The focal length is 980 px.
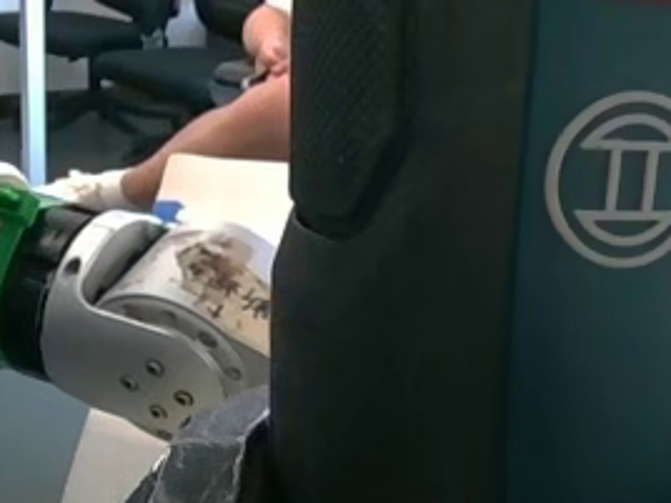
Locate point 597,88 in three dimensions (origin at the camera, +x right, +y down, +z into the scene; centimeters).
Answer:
(1.7, -1.0, 6.1)

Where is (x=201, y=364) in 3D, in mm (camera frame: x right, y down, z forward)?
(-37, 33, 285)

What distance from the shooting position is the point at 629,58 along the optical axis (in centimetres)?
6.1

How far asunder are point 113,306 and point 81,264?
17 mm

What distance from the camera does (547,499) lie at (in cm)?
6.6

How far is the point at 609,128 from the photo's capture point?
0.202 ft

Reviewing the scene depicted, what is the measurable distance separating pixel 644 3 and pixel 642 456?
0.031 m

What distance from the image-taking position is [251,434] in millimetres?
81

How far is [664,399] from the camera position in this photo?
66 mm

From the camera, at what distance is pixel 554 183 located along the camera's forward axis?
6.2 cm

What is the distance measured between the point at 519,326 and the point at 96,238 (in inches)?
9.88

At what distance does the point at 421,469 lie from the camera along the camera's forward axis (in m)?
0.068

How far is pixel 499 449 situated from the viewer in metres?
0.066

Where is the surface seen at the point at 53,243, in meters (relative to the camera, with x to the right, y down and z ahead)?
(-0.083, -0.002, 0.303)

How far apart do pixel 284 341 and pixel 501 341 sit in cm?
1.9

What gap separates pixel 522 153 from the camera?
0.202 ft
